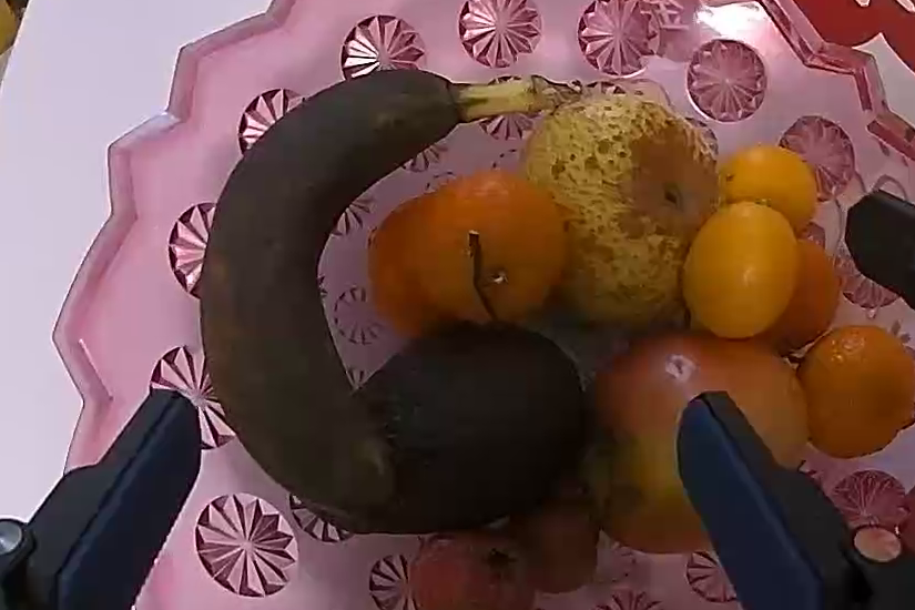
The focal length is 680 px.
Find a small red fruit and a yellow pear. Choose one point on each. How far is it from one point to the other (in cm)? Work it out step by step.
Small red fruit: at (475, 582), depth ≈ 14.8 cm
Yellow pear: at (613, 211), depth ≈ 18.1 cm
Difference in the image plane ≈ 9.8 cm
Depth difference = 18.1 - 14.8 = 3.3 cm
Distance = sqrt(difference in the image plane^2 + depth difference^2) = sqrt(9.8^2 + 3.3^2) = 10.3 cm
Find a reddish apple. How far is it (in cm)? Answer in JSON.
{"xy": [653, 437], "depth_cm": 15.5}
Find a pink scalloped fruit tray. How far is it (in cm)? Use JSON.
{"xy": [258, 588], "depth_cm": 15.4}
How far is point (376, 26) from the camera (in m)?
0.219
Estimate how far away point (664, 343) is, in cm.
17.4
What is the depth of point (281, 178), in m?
0.177
